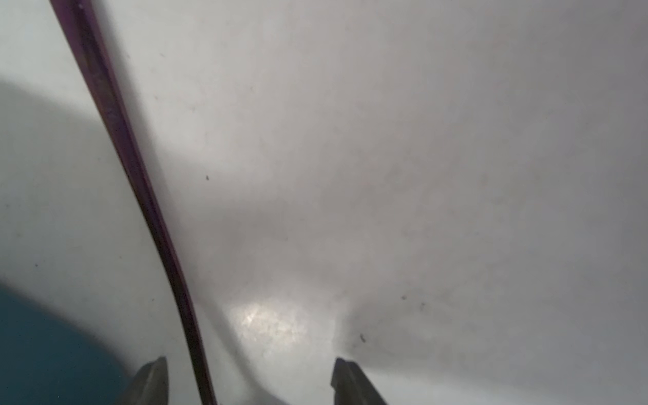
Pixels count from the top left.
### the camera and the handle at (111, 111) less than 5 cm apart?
nope

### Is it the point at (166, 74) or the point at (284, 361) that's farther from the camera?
point at (284, 361)

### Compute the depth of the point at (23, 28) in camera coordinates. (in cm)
8.2

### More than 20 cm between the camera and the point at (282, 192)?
nope

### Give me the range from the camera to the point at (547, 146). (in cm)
8.6

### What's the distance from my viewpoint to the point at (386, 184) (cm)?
9.1

